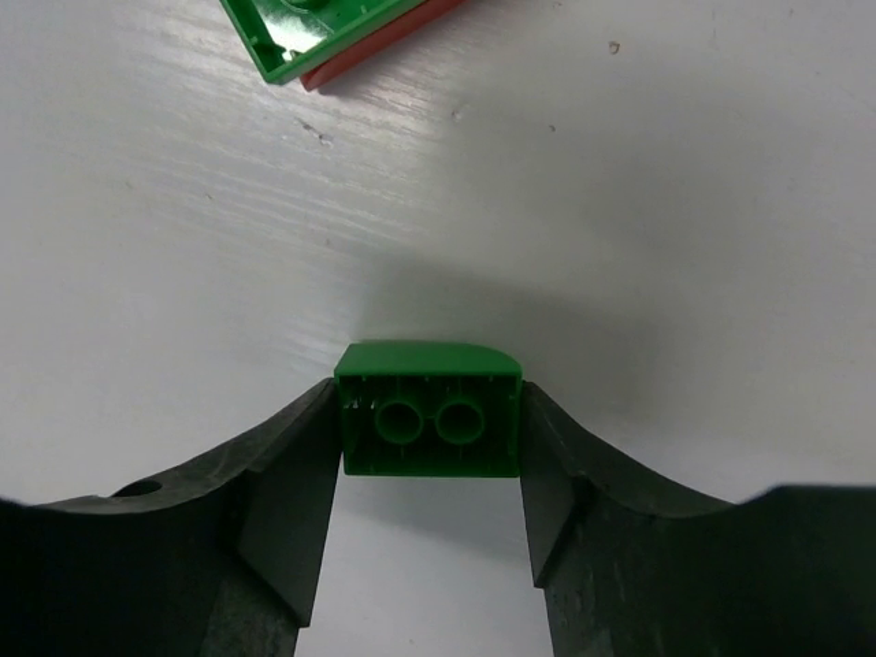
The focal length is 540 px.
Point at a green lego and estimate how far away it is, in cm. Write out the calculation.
Location: (430, 411)
Opposite edges: (340, 408), (518, 411)
Span in the image = √((518 − 340)² + (411 − 408)²) = 178 px
Real span ≈ 4.6 cm
Depth = focal length × real span ÷ span in the image = 540 × 4.6 ÷ 178 = 14.0 cm
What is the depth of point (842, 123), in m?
0.13
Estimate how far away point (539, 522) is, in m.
0.12
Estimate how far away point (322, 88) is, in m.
0.13
